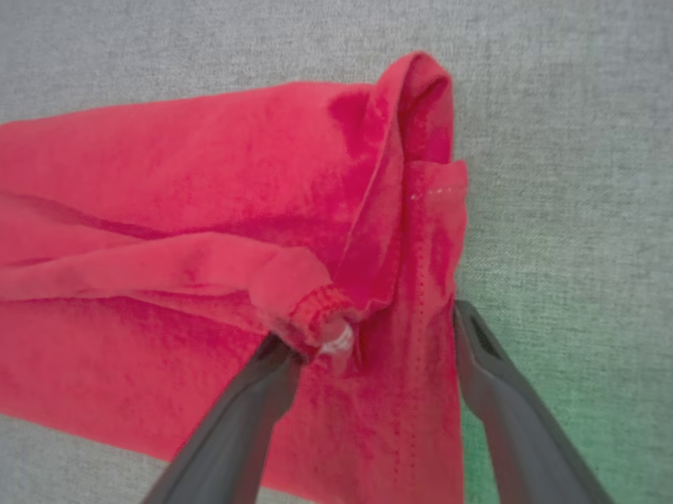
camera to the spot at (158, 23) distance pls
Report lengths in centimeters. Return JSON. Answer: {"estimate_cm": 15.5}
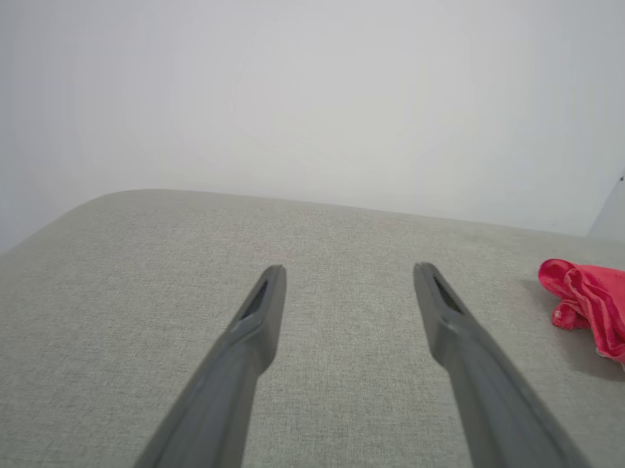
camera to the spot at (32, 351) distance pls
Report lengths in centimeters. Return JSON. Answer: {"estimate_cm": 26.0}
